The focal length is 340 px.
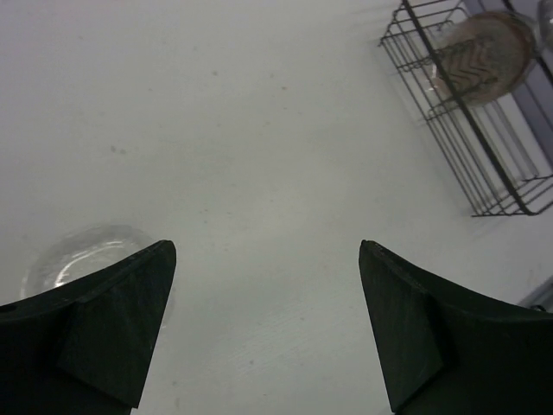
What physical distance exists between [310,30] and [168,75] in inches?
10.29

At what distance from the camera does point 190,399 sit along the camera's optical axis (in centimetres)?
37.9

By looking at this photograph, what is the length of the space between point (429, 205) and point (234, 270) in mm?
351

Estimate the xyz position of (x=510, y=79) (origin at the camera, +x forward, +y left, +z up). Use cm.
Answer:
(55.7, -38.6, 22.2)

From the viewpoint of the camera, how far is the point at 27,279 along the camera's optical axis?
353 millimetres

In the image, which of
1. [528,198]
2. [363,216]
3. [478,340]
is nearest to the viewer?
[478,340]

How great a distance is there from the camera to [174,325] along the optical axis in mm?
392

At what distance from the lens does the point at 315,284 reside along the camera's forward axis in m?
0.464

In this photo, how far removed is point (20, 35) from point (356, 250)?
20.42 inches

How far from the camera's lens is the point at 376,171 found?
0.547 m

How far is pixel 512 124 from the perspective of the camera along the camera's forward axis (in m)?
0.693

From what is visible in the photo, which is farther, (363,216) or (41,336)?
(363,216)

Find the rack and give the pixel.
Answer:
[505, 185]

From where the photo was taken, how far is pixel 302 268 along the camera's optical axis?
463 millimetres

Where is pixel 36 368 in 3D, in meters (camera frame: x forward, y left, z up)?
(0.066, 0.048, -0.031)

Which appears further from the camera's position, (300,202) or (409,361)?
(300,202)

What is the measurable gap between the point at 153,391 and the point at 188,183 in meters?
0.245

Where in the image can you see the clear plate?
[82,260]

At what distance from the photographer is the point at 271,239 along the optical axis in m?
0.458
